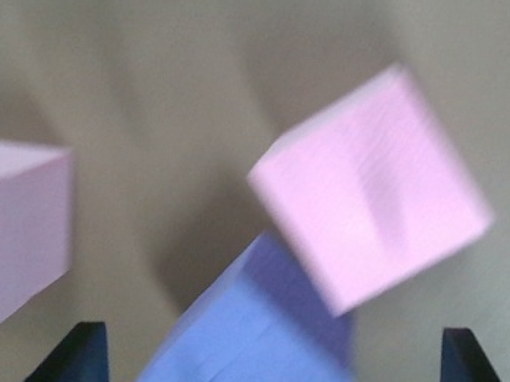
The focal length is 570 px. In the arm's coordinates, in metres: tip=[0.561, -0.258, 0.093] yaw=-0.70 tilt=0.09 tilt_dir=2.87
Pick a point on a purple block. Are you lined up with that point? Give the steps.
Purple block: pixel (252, 363)
Where the gripper would land: (307, 249)
Offset right in the image ≈ -0.014 m
Offset up in the image ≈ -0.024 m
Image right, in the arm's axes = (cos(yaw), sin(yaw)) = (cos(-0.70), sin(-0.70)) = (0.765, -0.644)
Image up, in the arm's axes = (-sin(yaw), cos(yaw)) = (0.644, 0.765)
Move = offset right × image right + offset up × image up = -0.014 × (0.765, -0.644) + (-0.024) × (0.644, 0.765) = (-0.026, -0.009) m
Target = tip + move = (0.561, -0.258) + (-0.026, -0.009) = (0.535, -0.267) m
Length of the move = √((-0.026)² + (-0.009)²) = 0.028 m
Lined up (within 0.02 m)? 0.028 ≥ 0.02, so no
